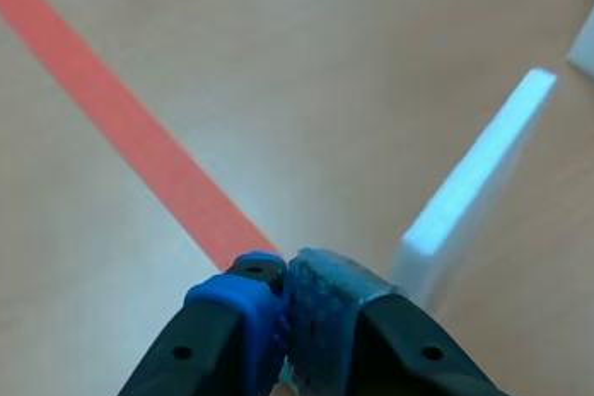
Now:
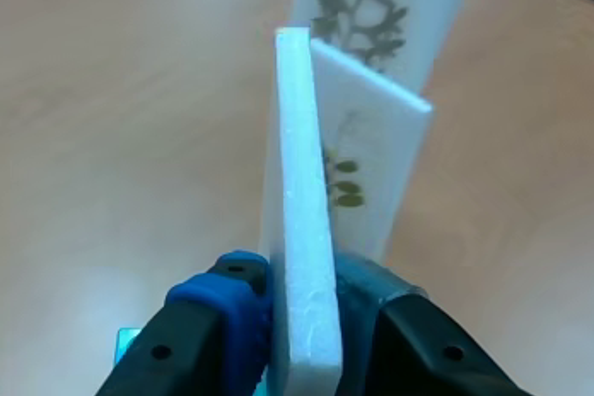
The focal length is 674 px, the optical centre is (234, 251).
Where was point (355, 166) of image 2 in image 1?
out of view
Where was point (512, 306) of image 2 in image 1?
out of view
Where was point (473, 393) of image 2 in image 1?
on the gripper
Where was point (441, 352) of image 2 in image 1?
on the gripper
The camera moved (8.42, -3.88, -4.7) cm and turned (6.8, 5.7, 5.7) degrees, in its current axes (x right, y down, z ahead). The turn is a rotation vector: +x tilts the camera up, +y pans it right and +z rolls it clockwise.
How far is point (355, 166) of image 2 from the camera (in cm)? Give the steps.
In image 1: out of view, so can't triangulate
Estimated depth ≈ 30.1 cm
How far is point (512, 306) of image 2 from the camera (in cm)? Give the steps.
In image 1: out of view, so can't triangulate
Estimated depth ≈ 32.2 cm
